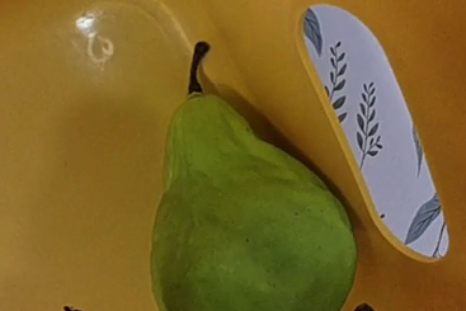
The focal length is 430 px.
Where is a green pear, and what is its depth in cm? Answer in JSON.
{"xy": [254, 250], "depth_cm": 11.3}
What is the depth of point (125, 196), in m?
0.162
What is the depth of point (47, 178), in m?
0.154
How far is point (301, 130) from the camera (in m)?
0.139
